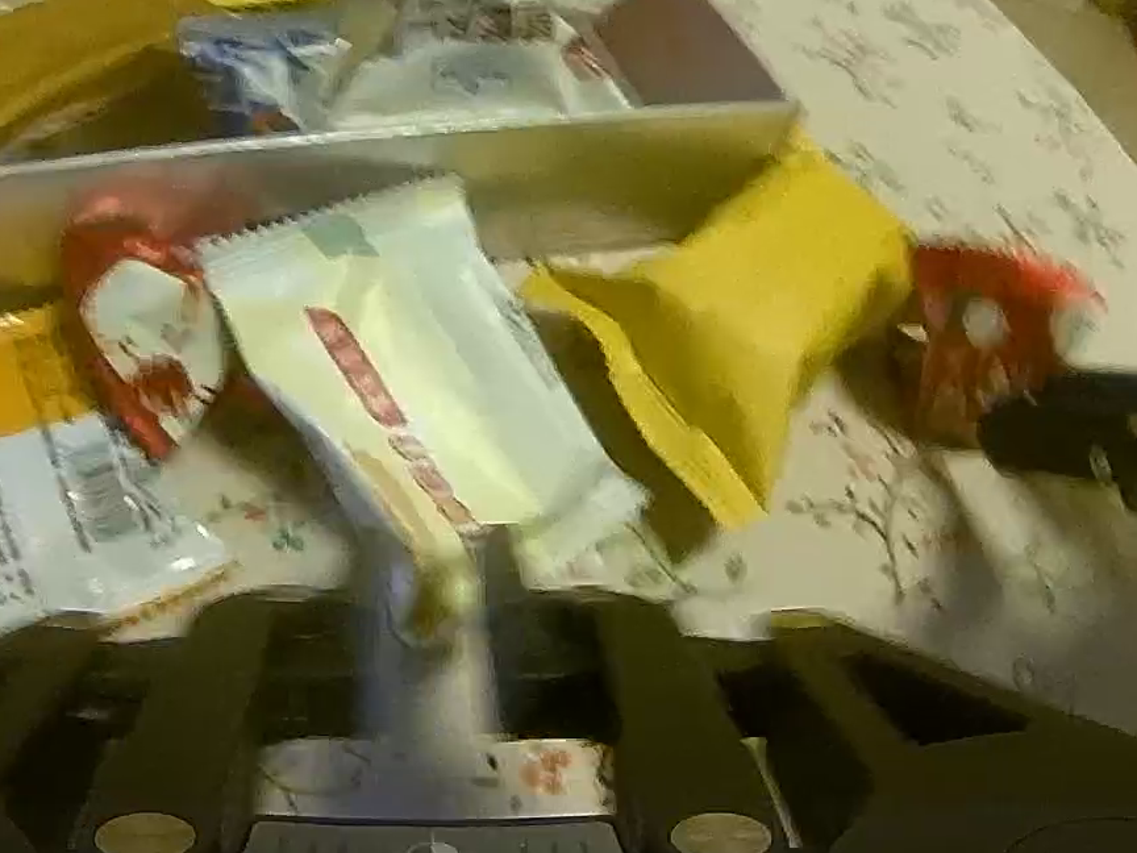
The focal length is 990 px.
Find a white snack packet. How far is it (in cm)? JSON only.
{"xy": [371, 316], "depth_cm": 19.3}
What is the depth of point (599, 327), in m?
0.206
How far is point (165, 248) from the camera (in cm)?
18.9
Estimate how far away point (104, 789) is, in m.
0.065
